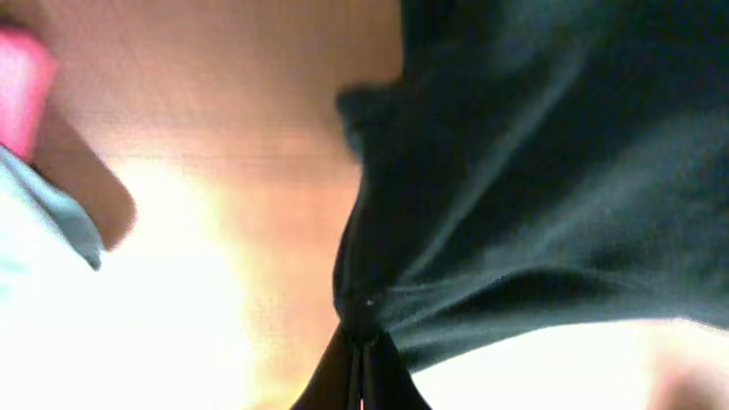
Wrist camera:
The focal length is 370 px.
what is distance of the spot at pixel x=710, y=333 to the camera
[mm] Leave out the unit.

343

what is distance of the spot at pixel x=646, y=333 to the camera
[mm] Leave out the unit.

337

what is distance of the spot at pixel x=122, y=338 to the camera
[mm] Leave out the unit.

292

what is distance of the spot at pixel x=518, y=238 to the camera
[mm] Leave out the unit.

238

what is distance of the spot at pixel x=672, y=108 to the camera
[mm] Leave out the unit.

219

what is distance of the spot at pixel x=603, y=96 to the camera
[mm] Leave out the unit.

217

